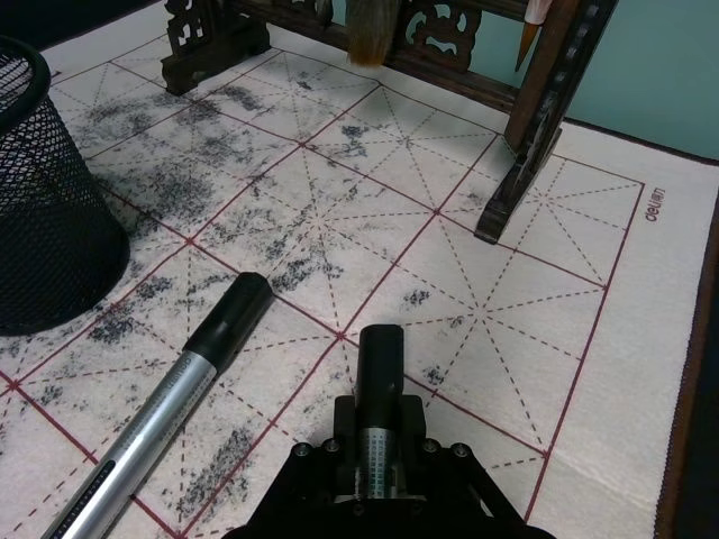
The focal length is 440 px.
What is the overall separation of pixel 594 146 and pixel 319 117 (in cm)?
19.2

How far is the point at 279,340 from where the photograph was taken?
8.05 inches

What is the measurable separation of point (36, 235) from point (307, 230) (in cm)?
12.2

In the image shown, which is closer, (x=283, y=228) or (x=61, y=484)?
(x=61, y=484)

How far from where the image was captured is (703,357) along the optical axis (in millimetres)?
201

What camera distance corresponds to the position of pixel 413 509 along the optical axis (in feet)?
0.339

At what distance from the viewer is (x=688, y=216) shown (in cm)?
26.0

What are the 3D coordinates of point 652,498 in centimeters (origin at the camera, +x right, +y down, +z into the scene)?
(11.2, 8.6, 16.6)

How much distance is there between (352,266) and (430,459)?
0.118 meters

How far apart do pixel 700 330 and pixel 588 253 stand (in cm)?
6.2

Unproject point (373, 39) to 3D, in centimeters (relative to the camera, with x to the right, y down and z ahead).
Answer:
(0.9, -12.3, 23.5)

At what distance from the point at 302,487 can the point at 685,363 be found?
7.28 inches

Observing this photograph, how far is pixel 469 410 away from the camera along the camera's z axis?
0.187m

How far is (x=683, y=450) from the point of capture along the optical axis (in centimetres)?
17.6

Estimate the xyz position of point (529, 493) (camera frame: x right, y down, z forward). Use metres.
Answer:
(0.066, 0.085, 0.167)

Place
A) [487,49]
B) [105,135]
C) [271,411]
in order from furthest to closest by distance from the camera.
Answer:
[487,49] → [105,135] → [271,411]

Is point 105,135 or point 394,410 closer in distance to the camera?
point 394,410

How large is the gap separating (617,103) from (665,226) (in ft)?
0.350

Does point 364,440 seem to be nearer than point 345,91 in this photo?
Yes

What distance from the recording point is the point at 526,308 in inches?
8.65

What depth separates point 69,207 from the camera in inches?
7.23

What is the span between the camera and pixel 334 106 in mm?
322

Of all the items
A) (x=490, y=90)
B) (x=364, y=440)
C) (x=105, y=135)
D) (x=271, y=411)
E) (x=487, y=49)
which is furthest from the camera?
(x=487, y=49)
